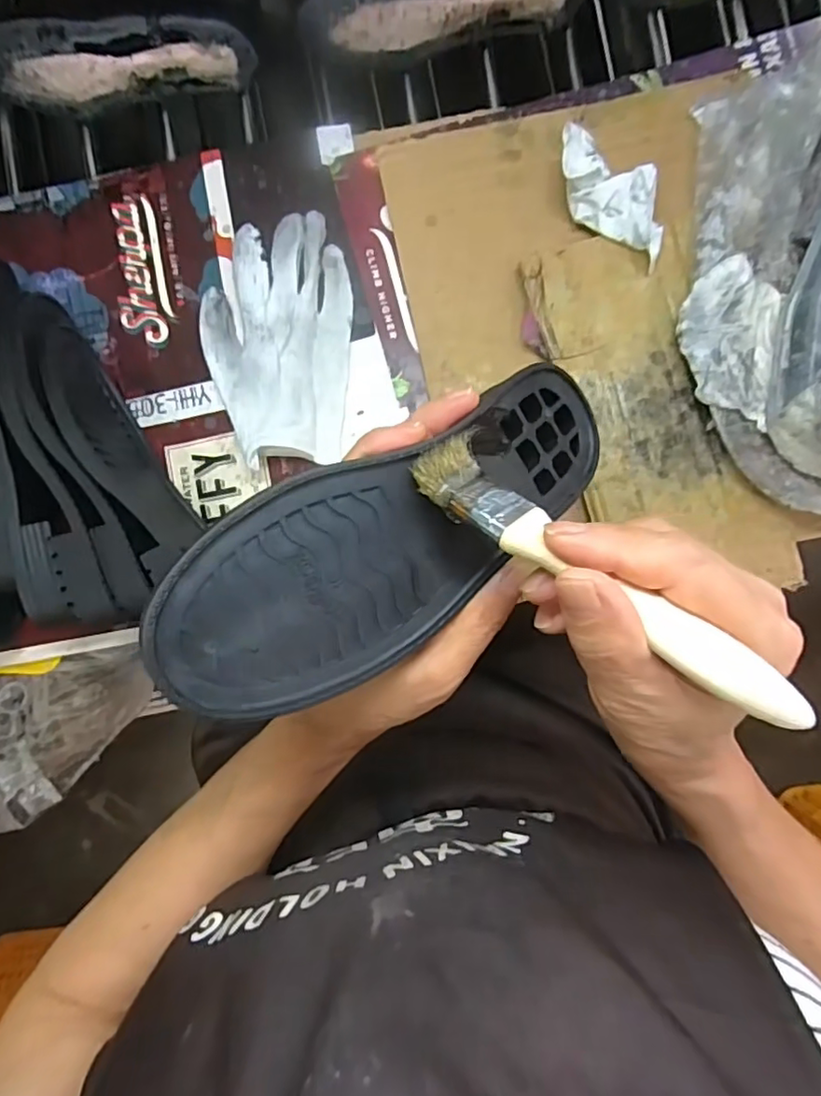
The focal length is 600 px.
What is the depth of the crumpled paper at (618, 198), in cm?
38.7
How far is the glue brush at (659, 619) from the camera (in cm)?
20.0
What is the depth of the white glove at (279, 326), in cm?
40.5
